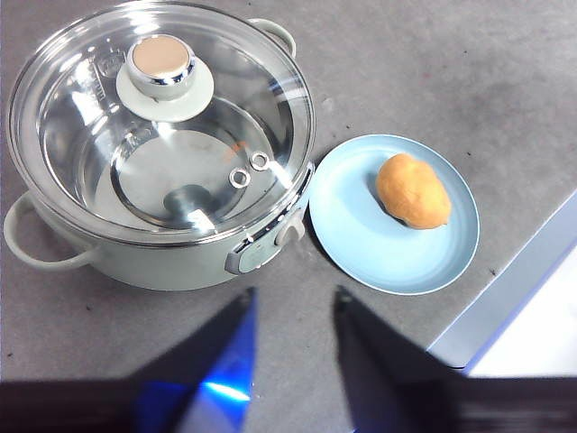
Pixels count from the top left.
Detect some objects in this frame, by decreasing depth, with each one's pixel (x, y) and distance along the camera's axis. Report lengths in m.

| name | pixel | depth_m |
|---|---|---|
| light blue plate | [350, 223] | 0.469 |
| orange bread roll | [408, 188] | 0.440 |
| white electric cooking pot | [199, 226] | 0.307 |

